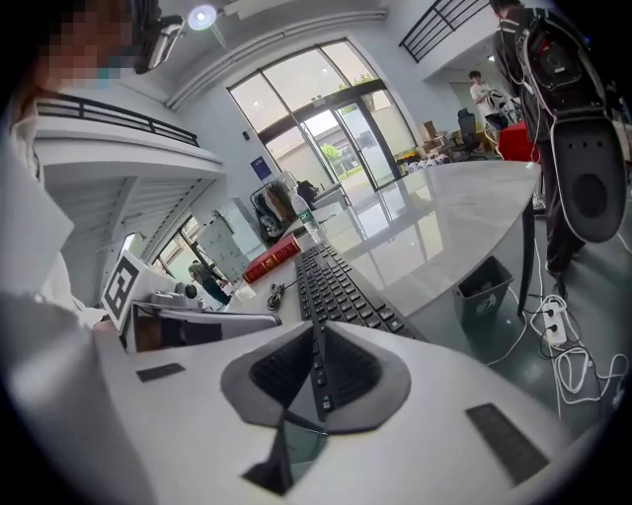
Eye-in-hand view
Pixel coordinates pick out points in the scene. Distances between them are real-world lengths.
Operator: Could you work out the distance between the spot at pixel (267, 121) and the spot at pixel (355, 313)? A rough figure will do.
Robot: 4.2 m
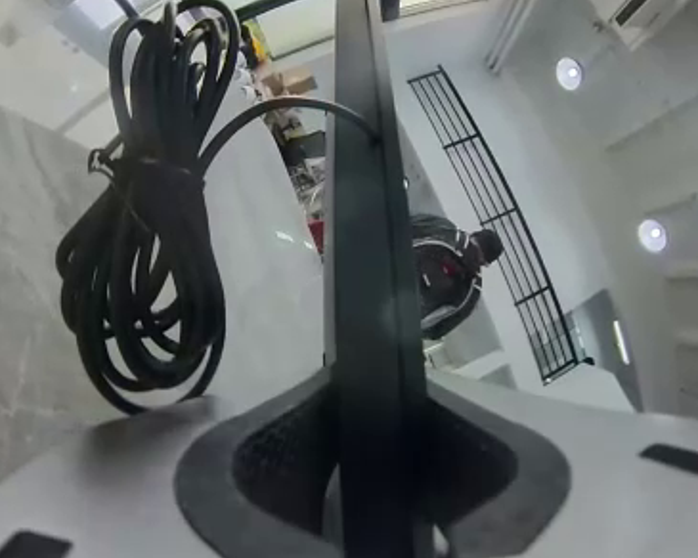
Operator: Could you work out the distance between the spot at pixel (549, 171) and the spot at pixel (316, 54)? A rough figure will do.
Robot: 4.6 m
